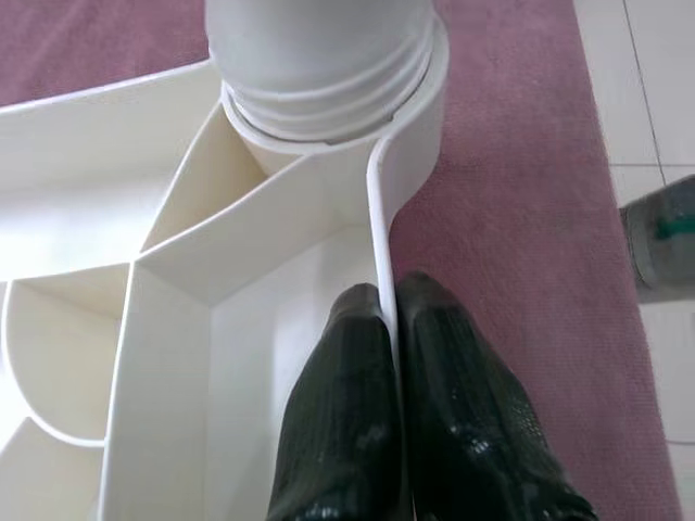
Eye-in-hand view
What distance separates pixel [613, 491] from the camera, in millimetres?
121mm.

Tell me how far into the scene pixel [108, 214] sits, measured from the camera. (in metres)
0.198m.

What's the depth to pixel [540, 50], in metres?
0.188m.

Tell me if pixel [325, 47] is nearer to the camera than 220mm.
Yes.

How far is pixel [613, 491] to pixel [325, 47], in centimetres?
13.5cm.

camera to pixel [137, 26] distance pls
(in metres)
0.245m.

